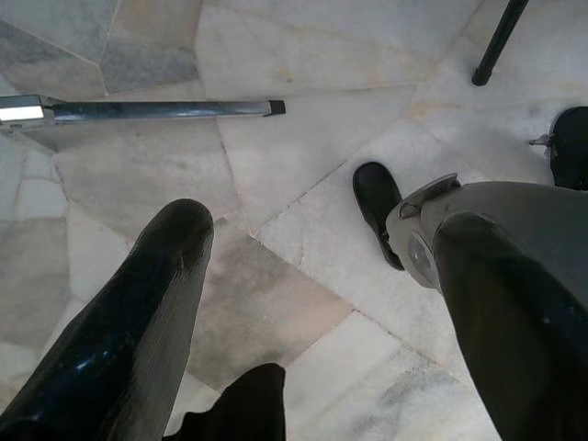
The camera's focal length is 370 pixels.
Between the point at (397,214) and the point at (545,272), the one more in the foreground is the point at (545,272).
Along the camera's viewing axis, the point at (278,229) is 60 cm out.
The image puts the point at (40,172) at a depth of 58 cm.
